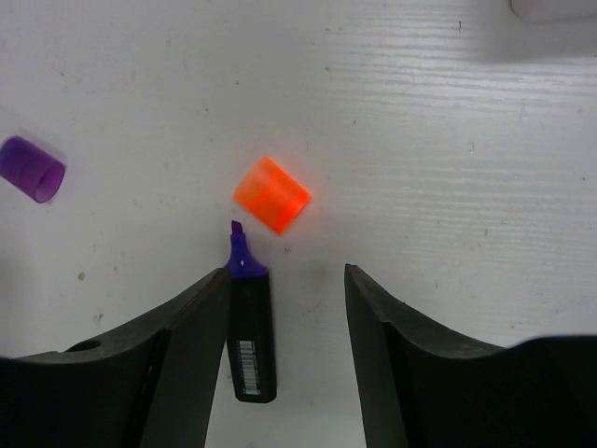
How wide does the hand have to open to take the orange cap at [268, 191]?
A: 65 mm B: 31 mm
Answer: B
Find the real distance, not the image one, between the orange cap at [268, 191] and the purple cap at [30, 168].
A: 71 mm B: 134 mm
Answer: B
